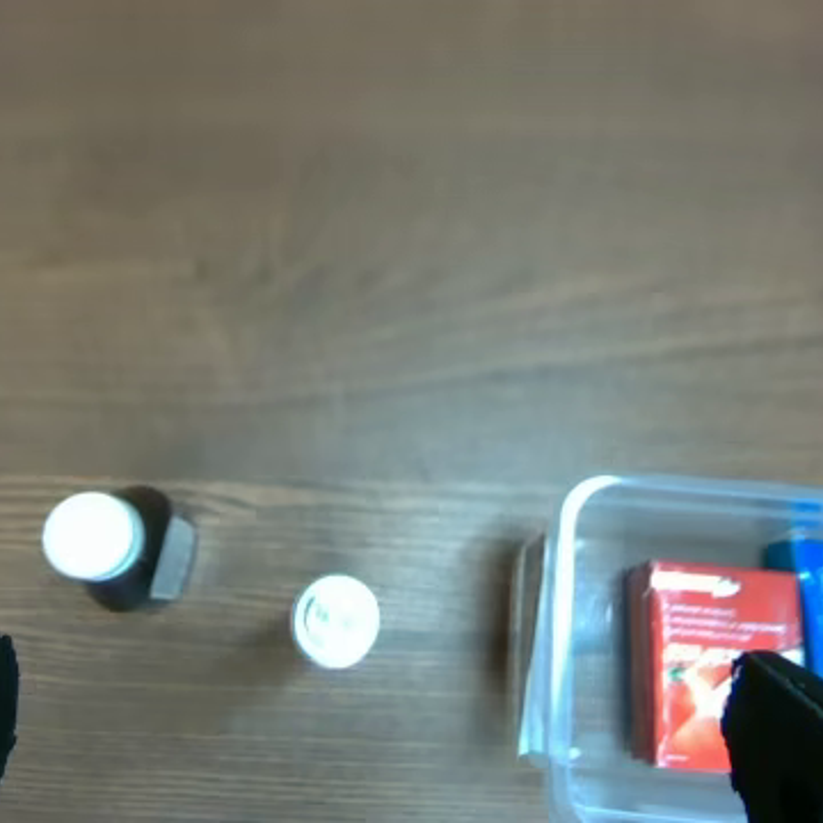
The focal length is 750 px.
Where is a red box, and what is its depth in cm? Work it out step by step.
Location: (714, 613)
Edge pixels: (715, 568), (715, 771)
Size in pixels = 771 − 568 = 203 px
Real size ≈ 8.7 cm
Distance from the camera = focal length × real size / size in pixels = 750 × 8.7 / 203 = 32.1 cm
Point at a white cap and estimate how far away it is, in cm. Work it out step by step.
Location: (337, 613)
Edge pixels: (336, 574), (336, 668)
Size in pixels = 668 − 574 = 94 px
Real size ≈ 4.3 cm
Distance from the camera = focal length × real size / size in pixels = 750 × 4.3 / 94 = 34.3 cm
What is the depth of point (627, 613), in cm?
36.7
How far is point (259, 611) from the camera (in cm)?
36.1
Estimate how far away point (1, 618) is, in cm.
35.5
